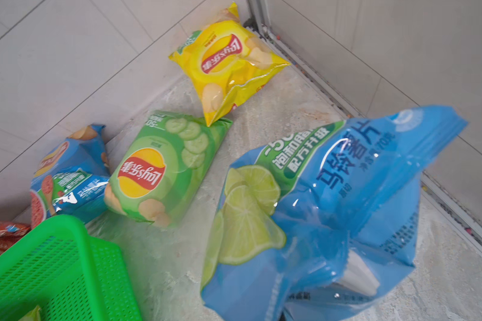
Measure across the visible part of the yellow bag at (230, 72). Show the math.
Real span ~ 16.1 cm
Endpoints: (196, 30), (250, 96)
Span in the image = sqrt((250 - 196)**2 + (96 - 30)**2) = 85 px
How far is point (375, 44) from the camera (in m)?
0.252
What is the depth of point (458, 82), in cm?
19.7
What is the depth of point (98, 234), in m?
0.394
